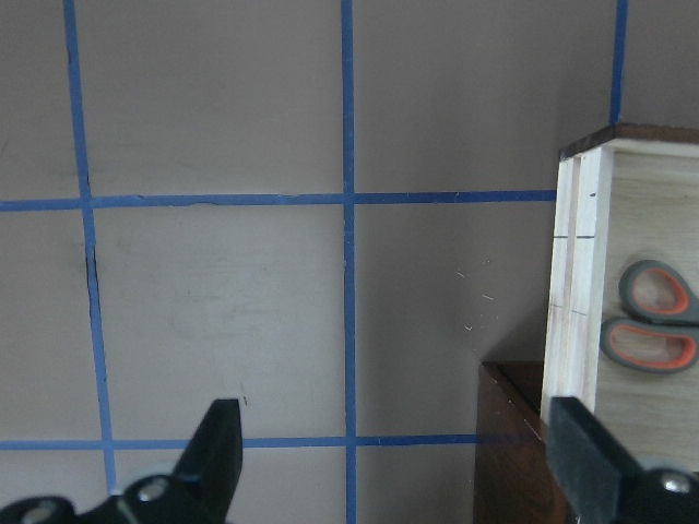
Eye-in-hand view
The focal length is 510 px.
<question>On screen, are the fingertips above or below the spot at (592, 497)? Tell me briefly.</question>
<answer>The fingertips appear above the spot at (592, 497) in the camera image.</answer>
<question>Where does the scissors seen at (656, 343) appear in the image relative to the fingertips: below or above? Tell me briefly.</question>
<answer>The scissors seen at (656, 343) appears above the fingertips in the image.</answer>
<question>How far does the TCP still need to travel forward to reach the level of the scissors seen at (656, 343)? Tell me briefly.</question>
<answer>239 mm from the fingertips.</answer>
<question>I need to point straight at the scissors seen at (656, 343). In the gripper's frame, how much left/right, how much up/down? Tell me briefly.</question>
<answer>Shift 230 mm to the right and 32 mm down.</answer>
